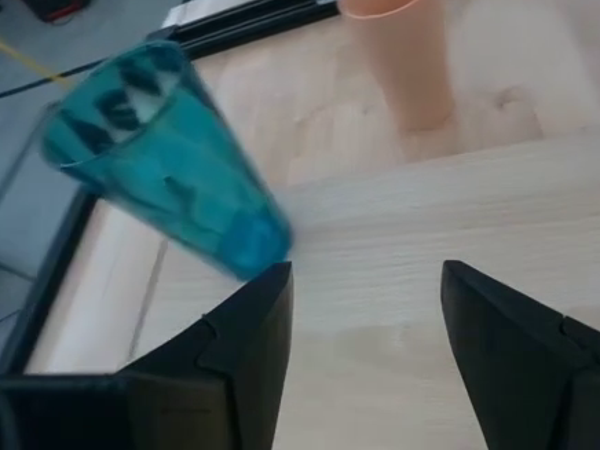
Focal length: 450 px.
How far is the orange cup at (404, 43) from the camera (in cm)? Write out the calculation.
Real size ≈ 6.9 cm
Edges: (358, 48), (445, 40)
Apparent size = √((445 - 358)² + (48 - 40)²) = 87 px
Depth = focal length · real size / apparent size = 450 · 6.9 / 87 = 35.7 cm
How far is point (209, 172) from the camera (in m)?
0.243
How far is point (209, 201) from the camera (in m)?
0.254
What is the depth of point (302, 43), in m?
0.570
